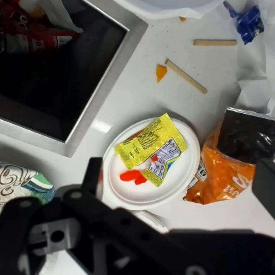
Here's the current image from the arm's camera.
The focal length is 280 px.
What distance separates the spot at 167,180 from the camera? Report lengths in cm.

42.4 cm

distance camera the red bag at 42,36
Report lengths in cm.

53.6 cm

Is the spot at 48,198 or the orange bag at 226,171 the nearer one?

the spot at 48,198

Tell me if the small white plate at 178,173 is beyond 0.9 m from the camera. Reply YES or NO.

NO

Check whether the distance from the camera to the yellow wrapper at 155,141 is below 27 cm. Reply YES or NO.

NO

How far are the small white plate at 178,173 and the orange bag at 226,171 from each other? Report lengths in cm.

6.9 cm

